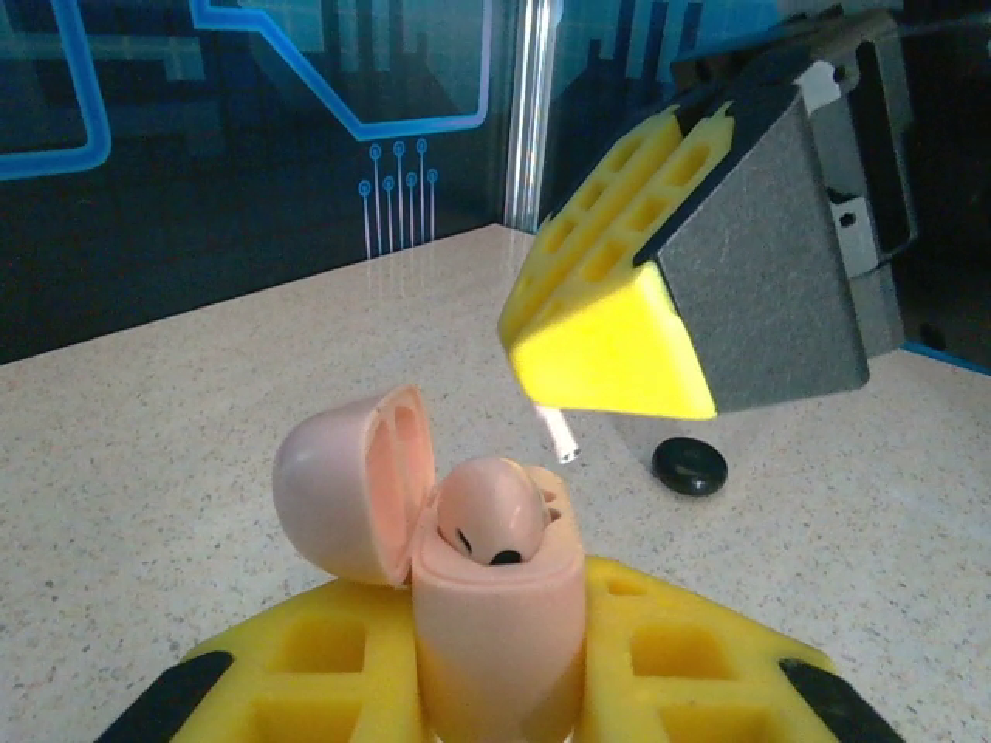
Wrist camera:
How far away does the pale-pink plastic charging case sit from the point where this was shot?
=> 61 millimeters
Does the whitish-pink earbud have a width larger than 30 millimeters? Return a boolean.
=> false
